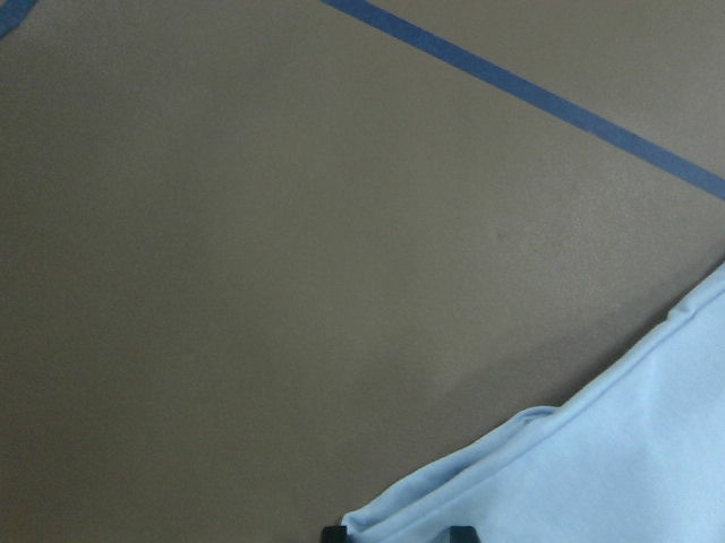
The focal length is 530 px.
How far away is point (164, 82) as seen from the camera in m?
0.199

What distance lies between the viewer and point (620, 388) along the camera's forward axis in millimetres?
192

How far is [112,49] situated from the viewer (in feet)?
0.653

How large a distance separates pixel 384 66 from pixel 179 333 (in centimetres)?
13.2

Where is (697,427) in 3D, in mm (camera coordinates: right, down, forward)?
(124, 57, 194)

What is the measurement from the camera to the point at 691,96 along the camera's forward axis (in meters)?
0.238

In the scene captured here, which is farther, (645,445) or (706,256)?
(706,256)

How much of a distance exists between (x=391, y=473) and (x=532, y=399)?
0.188ft

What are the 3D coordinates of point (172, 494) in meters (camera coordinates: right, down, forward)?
(-0.059, 0.068, 0.163)

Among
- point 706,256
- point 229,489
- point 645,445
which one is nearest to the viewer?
point 229,489

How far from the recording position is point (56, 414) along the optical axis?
163 mm

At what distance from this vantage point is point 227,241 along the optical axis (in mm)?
186

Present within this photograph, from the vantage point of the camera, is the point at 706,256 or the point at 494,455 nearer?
the point at 494,455

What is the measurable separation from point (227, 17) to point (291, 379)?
0.145 m

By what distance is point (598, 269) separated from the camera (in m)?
0.207

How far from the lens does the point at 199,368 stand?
17.4 centimetres

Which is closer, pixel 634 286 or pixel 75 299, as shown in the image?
pixel 75 299

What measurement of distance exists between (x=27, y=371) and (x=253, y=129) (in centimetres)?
11.2

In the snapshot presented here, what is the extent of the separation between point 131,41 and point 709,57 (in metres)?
0.256

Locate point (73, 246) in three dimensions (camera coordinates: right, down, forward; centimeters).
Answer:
(-9.8, -1.0, 17.8)

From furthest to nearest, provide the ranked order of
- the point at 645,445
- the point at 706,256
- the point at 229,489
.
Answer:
the point at 706,256 > the point at 645,445 > the point at 229,489

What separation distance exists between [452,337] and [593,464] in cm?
6.5

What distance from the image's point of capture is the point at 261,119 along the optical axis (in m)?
0.201
